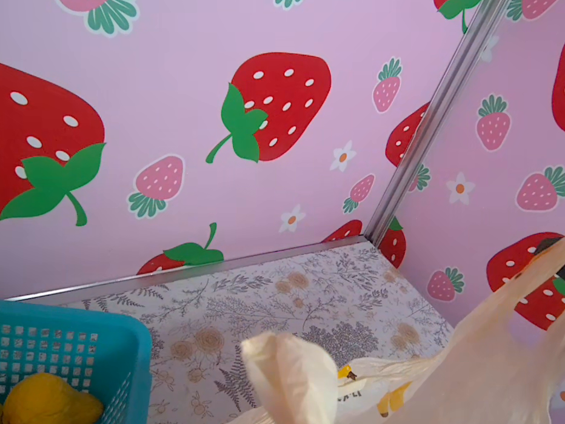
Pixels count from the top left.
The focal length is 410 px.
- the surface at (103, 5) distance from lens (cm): 42.7
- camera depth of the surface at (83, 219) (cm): 54.5
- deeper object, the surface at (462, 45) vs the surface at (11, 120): surface at (462, 45)
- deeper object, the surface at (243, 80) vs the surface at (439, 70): surface at (439, 70)
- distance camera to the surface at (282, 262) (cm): 75.9
